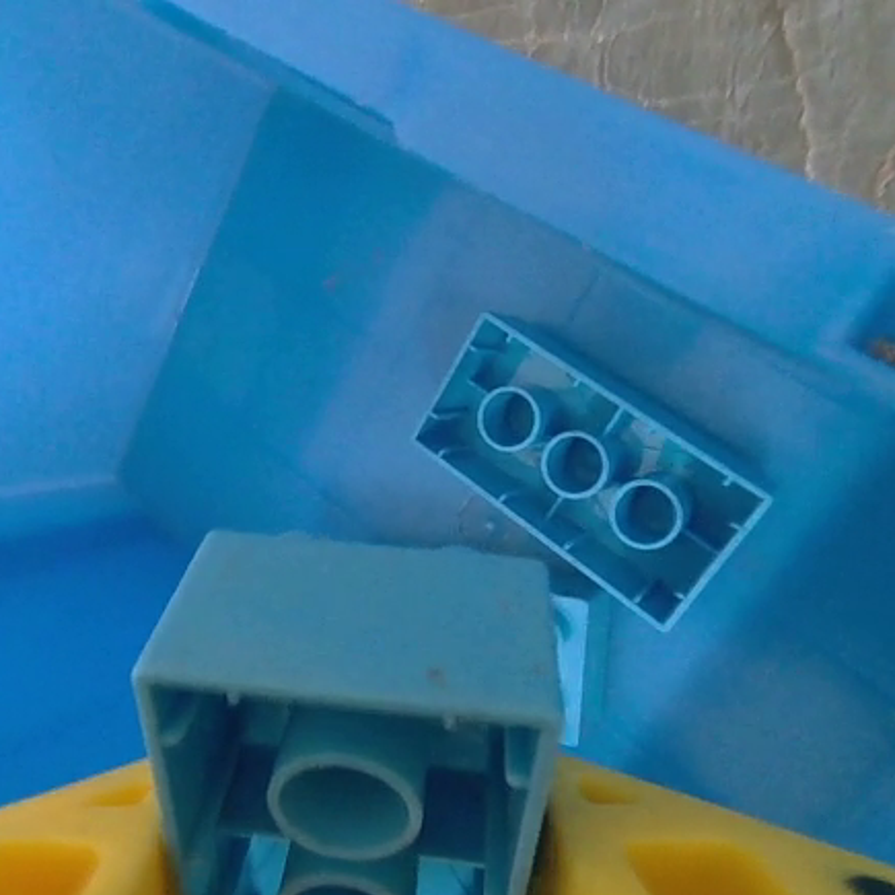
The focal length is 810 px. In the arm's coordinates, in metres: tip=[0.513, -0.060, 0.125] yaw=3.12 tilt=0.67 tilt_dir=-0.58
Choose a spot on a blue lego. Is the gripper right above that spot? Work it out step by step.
Blue lego: at (348, 704)
Spot straight below the gripper: (363, 789)
Gap right in the image ≈ 0.015 m
Gap up in the image ≈ 0.021 m
Image right, in the arm's axes = (cos(yaw), sin(yaw)) = (cos(3.12), sin(3.12)) = (-1.000, 0.022)
Image up, in the arm's axes = (-sin(yaw), cos(yaw)) = (-0.022, -1.000)
Move = gap right × image right + gap up × image up = 0.015 × (-1.000, 0.022) + 0.021 × (-0.022, -1.000) = (-0.015, -0.021) m
New position = tip + move = (0.513, -0.060) + (-0.015, -0.021) = (0.498, -0.081) m
Distance to move = √((-0.015)² + (-0.021)²) = 0.026 m
Lined up (within 0.02 m)? 0.026 ≥ 0.02, so no
